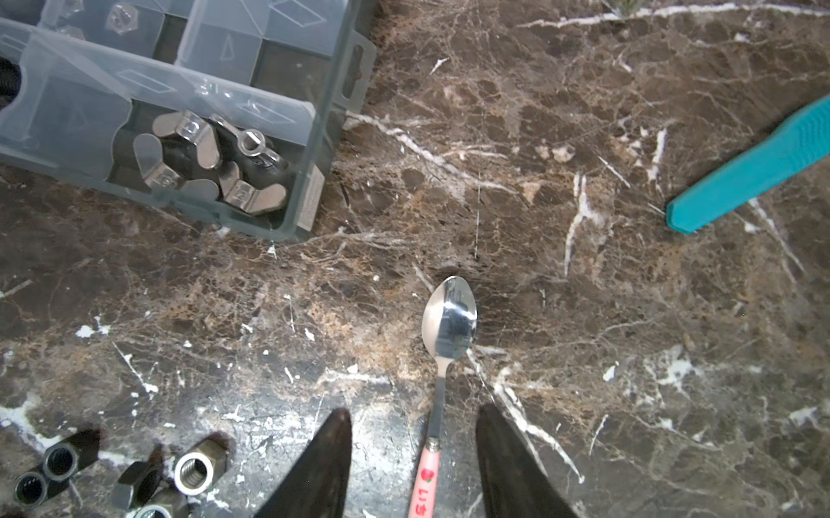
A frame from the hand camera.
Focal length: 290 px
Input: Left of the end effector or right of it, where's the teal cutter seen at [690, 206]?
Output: The teal cutter seen at [690, 206]? right.
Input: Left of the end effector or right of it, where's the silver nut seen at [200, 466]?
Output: The silver nut seen at [200, 466]? left.
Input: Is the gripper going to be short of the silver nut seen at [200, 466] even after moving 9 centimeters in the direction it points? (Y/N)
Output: N
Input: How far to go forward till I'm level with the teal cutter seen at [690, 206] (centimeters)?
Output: Approximately 13.2 centimeters.
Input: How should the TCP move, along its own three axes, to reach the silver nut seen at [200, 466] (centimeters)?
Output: Go 13.4 centimeters left, 10.6 centimeters down and 4.8 centimeters forward.
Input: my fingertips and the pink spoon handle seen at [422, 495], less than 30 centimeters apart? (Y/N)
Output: Y
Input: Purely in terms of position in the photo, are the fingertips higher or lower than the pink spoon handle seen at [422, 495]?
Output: In the photo, the fingertips appear higher than the pink spoon handle seen at [422, 495].
